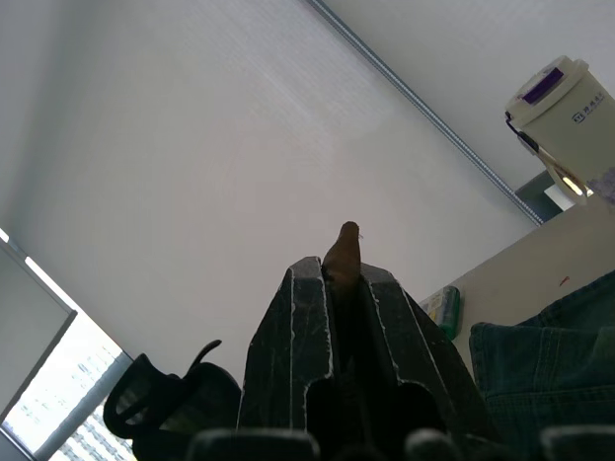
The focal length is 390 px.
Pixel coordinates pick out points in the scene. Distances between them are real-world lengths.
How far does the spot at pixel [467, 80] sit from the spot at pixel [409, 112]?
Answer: They're about 0.128 m apart.
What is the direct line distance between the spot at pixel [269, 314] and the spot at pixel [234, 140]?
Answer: Just about 0.982 m.
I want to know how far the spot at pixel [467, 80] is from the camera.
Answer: Maybe 0.733 m.
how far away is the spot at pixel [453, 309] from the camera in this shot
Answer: Its depth is about 0.580 m.
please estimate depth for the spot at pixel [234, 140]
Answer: 1.001 m.
